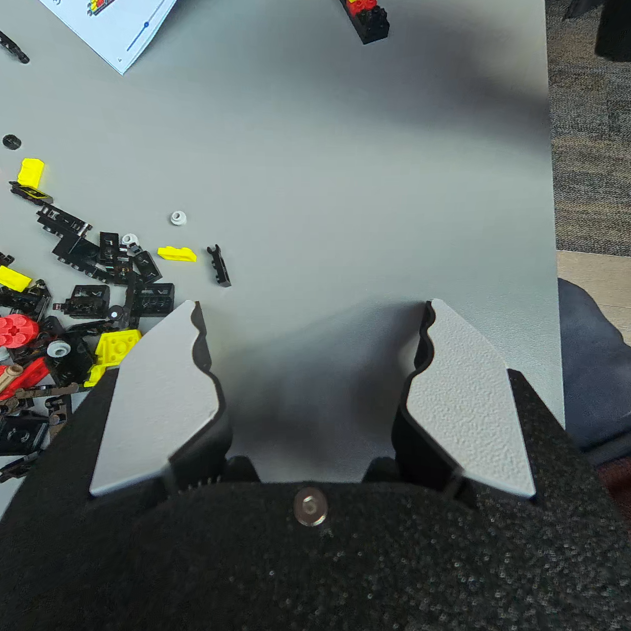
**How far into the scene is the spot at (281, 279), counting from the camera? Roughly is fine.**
about 14 centimetres

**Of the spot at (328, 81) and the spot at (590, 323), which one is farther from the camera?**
the spot at (590, 323)

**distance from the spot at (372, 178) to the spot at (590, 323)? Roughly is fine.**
about 26 centimetres

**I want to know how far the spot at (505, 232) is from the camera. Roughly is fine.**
about 15 centimetres

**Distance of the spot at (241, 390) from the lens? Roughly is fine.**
about 13 centimetres

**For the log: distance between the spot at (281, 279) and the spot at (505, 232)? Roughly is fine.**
about 12 centimetres

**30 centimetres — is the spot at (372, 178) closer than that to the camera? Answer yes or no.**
yes

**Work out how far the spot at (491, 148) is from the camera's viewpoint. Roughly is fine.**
about 16 centimetres

